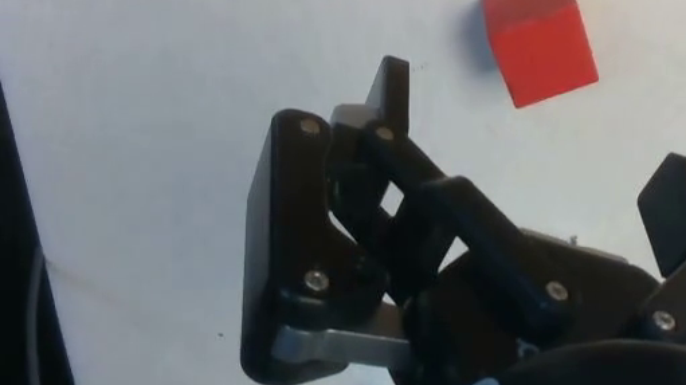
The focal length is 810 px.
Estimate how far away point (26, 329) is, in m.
0.64
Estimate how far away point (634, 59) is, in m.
0.50
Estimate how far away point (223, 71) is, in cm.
50.0
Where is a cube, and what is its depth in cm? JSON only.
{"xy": [537, 35], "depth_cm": 43.2}
